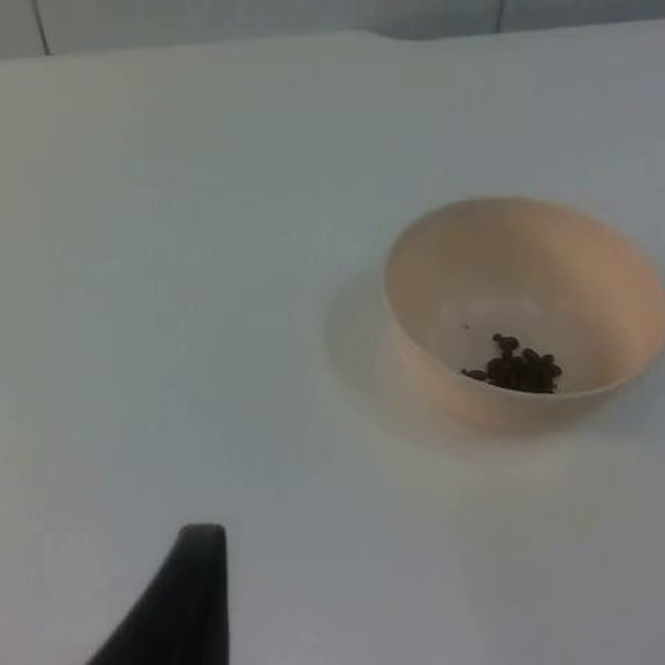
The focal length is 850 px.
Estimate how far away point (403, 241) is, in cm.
47.7
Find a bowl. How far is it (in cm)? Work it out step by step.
Location: (525, 313)
Endpoints: (405, 361), (634, 246)
Span in the image = sqrt((634 - 405)^2 + (361 - 246)^2) = 256 px
Real span: about 14.1 cm
Distance = focal length * real span / span in the image = 850 * 14.1 / 256 = 46.8 cm
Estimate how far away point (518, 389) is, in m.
0.480
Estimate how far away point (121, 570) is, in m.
0.423
